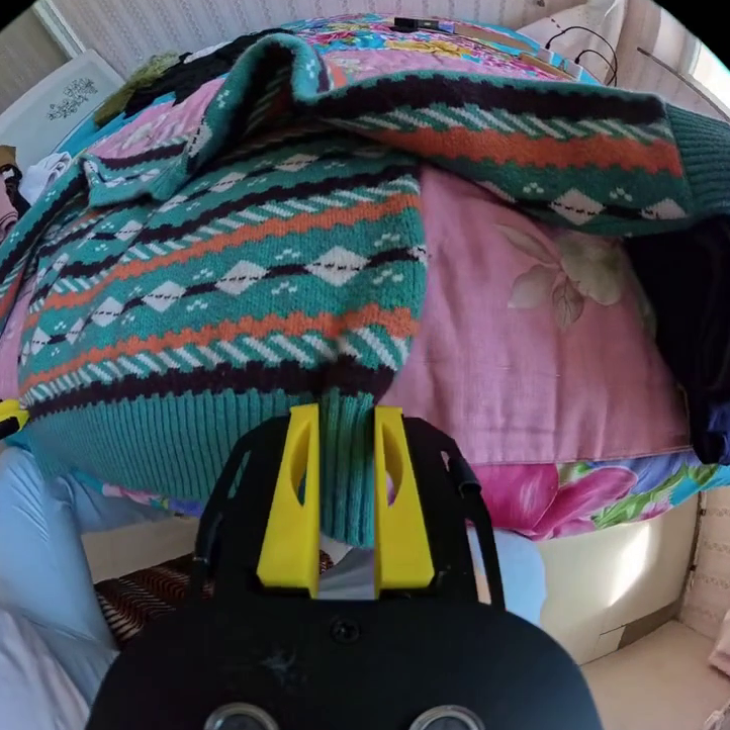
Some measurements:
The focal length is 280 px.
pixel (585, 326) depth: 18.2 cm
pixel (325, 169) distance from lens: 22.1 cm
pixel (429, 536) depth (from camera): 6.2 cm
depth at pixel (250, 193): 22.0 cm
depth difference (pixel (440, 212) farther than pixel (471, 383)): 3.3 cm
